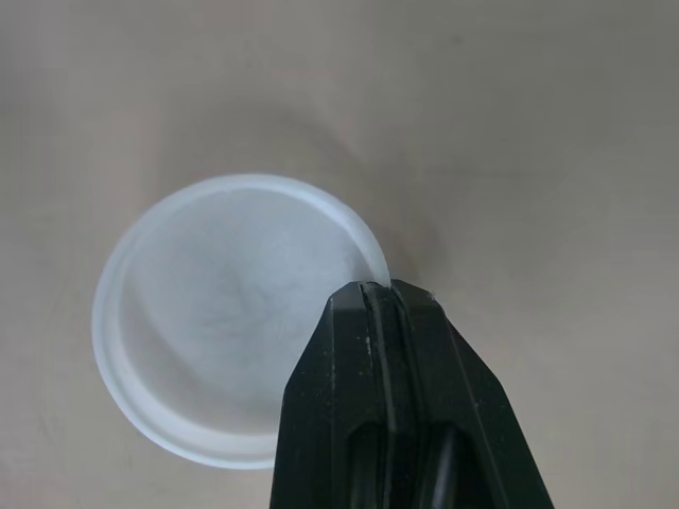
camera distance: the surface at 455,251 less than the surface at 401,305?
No.
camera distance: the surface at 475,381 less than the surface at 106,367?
Yes.
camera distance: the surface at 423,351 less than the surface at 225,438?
Yes.
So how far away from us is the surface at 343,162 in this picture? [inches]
Approximately 4.6 in.
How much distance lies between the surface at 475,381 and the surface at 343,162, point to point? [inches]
Approximately 2.9 in.
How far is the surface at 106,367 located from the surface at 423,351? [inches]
Approximately 2.9 in.
